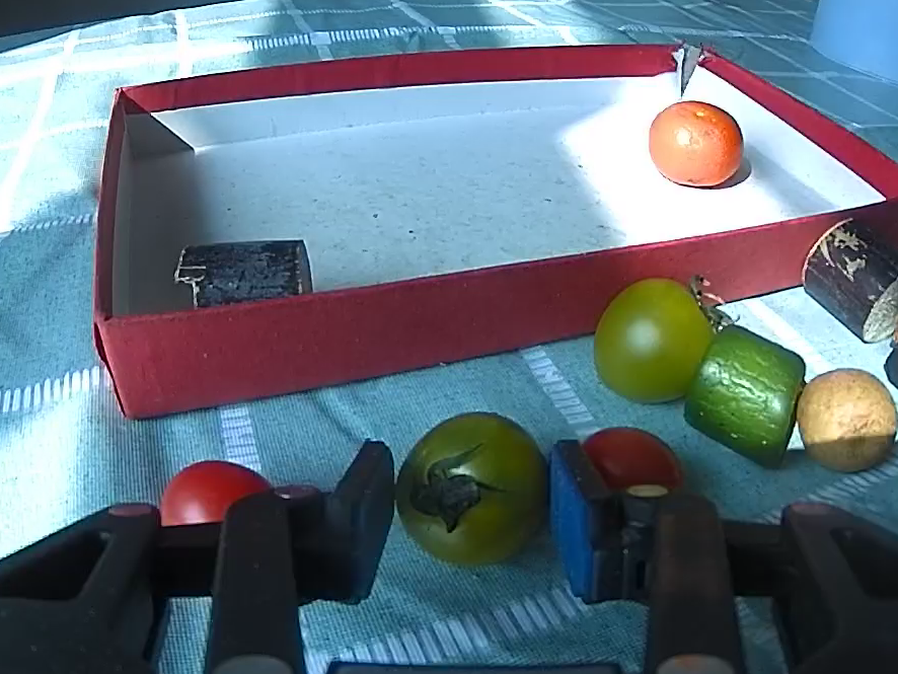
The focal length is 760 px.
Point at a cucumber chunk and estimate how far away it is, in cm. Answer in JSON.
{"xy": [746, 394], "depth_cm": 18.3}
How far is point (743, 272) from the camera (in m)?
0.247
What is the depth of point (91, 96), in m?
0.389
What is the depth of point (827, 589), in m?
0.071
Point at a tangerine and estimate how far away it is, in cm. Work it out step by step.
Position in the image: (695, 143)
Edges: (695, 100), (695, 188)
Span in pixels = 188 - 100 = 88 px
Physical span: about 4.0 cm
Distance = focal length * physical span / span in pixels = 760 * 4.0 / 88 = 34.5 cm
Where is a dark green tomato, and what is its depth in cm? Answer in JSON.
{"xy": [472, 501], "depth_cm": 14.1}
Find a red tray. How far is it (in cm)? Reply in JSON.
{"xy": [396, 333], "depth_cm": 20.3}
